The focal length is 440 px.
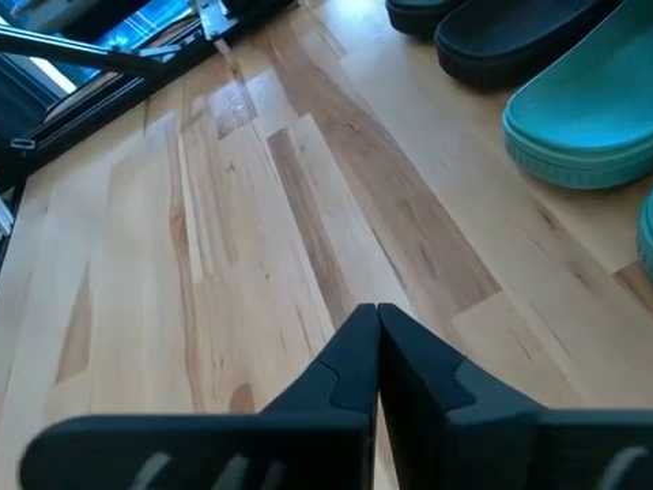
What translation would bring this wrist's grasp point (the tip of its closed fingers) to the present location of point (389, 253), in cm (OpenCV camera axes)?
(2.3, -1.4, 14.9)

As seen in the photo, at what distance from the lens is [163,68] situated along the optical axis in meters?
0.529

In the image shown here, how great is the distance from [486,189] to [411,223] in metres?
0.047

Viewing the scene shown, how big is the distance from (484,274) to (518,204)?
46mm

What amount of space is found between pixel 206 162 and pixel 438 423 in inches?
14.92

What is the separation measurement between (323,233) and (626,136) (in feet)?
0.568

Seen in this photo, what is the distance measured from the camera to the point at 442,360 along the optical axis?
0.243 feet

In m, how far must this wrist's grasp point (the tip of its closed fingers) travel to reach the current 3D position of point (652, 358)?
0.135

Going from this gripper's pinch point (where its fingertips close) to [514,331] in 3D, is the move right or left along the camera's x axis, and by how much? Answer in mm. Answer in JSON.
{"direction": "right", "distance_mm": 73}

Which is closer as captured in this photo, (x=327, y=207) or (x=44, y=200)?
(x=327, y=207)

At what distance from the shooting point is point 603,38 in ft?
0.786

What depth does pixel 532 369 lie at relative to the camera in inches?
7.45

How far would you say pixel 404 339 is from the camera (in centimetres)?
8.4

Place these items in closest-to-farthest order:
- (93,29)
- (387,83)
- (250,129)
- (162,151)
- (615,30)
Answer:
(615,30) → (387,83) → (250,129) → (162,151) → (93,29)

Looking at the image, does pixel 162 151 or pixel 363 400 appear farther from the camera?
pixel 162 151

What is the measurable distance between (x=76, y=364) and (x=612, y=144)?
0.362 m

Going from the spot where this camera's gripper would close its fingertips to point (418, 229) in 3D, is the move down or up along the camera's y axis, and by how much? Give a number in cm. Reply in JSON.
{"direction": "up", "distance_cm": 2.8}

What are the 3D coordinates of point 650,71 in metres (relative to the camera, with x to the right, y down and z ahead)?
(0.163, -0.087, 0.215)

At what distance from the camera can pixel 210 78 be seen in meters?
0.497

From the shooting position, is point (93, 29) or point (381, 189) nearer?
point (381, 189)

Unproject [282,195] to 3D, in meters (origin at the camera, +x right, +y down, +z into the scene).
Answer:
(-0.032, -0.037, 0.331)

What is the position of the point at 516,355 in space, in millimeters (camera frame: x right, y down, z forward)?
(86, 50, 195)

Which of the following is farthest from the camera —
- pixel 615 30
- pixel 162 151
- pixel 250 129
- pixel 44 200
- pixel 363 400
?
pixel 44 200

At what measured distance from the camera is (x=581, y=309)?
19.4cm

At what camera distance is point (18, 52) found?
1.582ft

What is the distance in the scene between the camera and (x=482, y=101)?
0.293m

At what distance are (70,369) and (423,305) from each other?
0.262m
